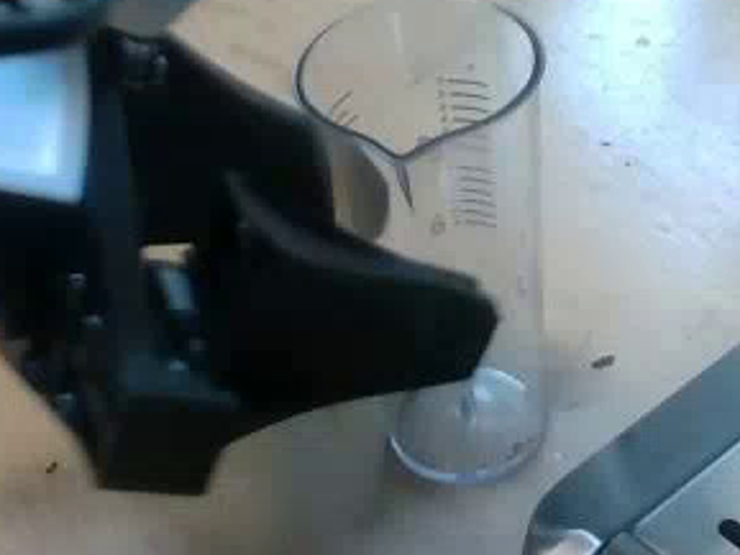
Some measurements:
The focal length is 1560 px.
depth from camera for the point at x=720, y=553
A rough figure will do.
Approx. 12 inches.
distance from camera to the point at x=393, y=546? A rough figure will do.
Approx. 15 inches.
the depth at the pale wooden desk located at x=713, y=39? A rough figure will do.
Approx. 20 inches.
I'm wondering how far the point at x=34, y=39 is from the pale wooden desk located at x=713, y=39. A rough figure will do.
Approx. 13 inches.
Is the point at x=462, y=57 or the point at x=149, y=469 the nearer one?
The point at x=149, y=469.
